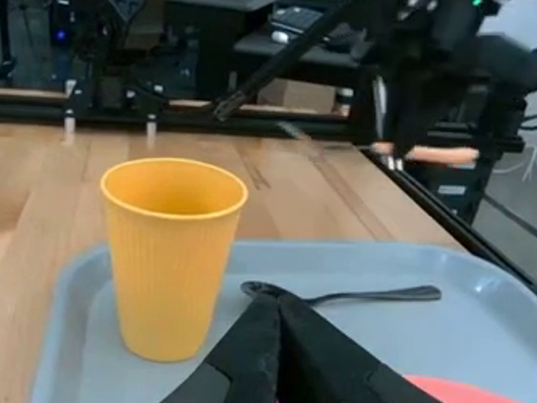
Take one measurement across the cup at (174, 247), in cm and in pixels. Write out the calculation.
Real size ≈ 12.4 cm
Opposite edges: (174, 158), (174, 360)
Size in the image = 360 - 158 = 202 px
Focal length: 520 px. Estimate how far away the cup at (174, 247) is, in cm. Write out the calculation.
Depth = focal length · real size / size in the image = 520 · 12.4 / 202 = 31.9 cm
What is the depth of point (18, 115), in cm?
69.5
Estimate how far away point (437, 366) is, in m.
0.347
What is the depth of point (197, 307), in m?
0.304
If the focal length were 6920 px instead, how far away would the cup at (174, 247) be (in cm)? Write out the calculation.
Depth = focal length · real size / size in the image = 6920 · 12.4 / 202 = 424.8 cm
